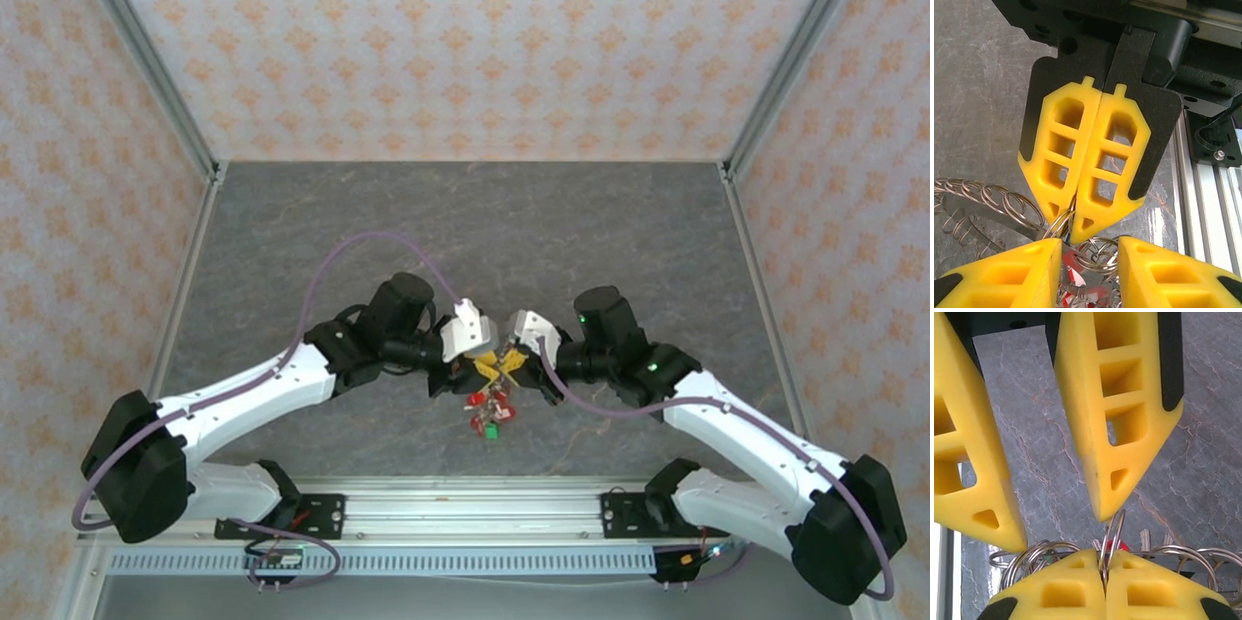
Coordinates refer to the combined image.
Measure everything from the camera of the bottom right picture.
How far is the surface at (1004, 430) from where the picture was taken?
335 millimetres
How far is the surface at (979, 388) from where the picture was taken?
84 millimetres
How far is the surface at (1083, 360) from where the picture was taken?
66 millimetres
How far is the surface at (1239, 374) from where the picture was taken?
341 millimetres
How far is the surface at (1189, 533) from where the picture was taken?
256 millimetres
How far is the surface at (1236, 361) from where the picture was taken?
353 millimetres
